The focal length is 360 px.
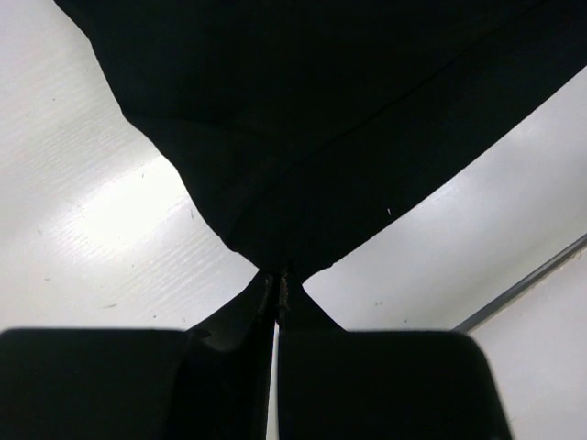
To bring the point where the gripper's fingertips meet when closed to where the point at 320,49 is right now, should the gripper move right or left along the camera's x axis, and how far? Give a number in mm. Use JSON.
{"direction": "right", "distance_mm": 27}

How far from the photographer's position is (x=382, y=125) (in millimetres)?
272

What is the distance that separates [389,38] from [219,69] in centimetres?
13.4

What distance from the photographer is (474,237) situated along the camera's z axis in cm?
38.6

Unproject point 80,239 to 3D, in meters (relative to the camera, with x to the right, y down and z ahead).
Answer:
(-0.189, 0.014, 0.316)

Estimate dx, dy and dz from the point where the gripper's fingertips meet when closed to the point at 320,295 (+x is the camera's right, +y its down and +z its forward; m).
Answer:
(0.034, 0.057, 0.219)

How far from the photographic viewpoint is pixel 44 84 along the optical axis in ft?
0.94

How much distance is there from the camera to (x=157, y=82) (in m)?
0.28

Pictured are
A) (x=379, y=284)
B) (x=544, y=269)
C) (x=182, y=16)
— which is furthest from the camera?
(x=544, y=269)

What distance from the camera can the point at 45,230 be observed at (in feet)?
1.02

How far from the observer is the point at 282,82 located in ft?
0.92

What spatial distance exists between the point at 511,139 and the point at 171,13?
34.1 cm

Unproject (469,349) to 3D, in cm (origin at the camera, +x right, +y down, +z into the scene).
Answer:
(1.6, 1.2, 3.3)

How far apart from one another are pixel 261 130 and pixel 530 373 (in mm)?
435

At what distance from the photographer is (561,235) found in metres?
0.41

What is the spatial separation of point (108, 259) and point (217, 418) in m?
0.32

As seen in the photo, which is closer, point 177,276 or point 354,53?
point 354,53

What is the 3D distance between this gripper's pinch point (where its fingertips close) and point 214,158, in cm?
13.3

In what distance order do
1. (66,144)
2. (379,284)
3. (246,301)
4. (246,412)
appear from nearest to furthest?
(246,412) < (246,301) < (66,144) < (379,284)

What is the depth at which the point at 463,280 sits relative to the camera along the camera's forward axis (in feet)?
1.30

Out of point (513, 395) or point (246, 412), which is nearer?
point (246, 412)

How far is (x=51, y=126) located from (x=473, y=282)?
0.44 meters

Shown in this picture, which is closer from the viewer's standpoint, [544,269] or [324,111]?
[324,111]

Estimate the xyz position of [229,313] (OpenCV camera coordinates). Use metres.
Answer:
(-0.016, 0.022, 0.089)

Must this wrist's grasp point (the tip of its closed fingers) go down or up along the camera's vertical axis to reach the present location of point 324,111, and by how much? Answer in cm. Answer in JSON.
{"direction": "up", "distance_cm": 10.3}

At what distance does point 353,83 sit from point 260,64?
74mm

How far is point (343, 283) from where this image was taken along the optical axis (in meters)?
0.37
